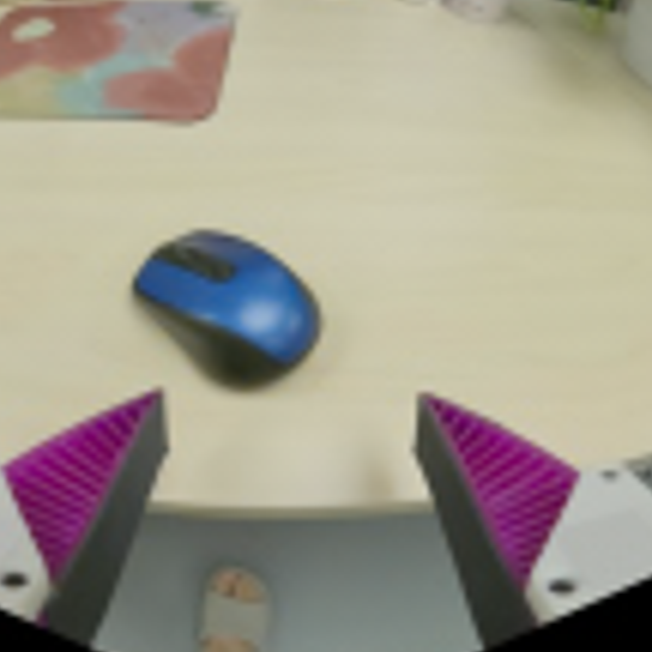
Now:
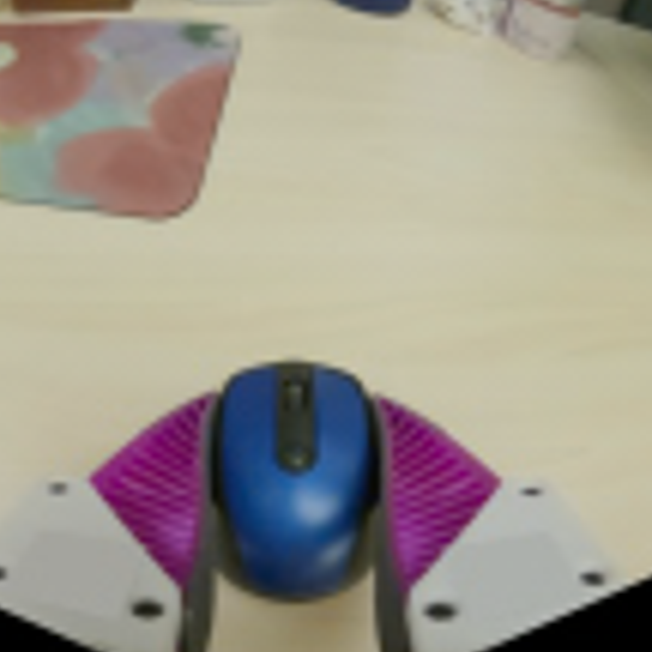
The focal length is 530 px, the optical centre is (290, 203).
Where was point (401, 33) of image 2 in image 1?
[364, 6]
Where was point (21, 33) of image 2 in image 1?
[54, 11]
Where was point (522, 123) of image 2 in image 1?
[460, 64]
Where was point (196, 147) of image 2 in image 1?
[211, 79]
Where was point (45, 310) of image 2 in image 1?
[106, 180]
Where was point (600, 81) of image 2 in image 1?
[531, 38]
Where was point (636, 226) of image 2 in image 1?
[557, 131]
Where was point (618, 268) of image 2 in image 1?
[540, 156]
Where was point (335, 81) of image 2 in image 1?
[312, 38]
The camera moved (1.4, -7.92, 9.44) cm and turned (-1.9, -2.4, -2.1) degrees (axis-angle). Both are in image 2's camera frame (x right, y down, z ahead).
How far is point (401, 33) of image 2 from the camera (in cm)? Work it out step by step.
Match in image 1: (364, 6)
Lens distortion: too large to triangulate
Estimated depth ~ 42.6 cm
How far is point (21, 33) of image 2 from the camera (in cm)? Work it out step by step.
Match in image 1: (54, 11)
Lens distortion: too large to triangulate
Estimated depth ~ 39.3 cm
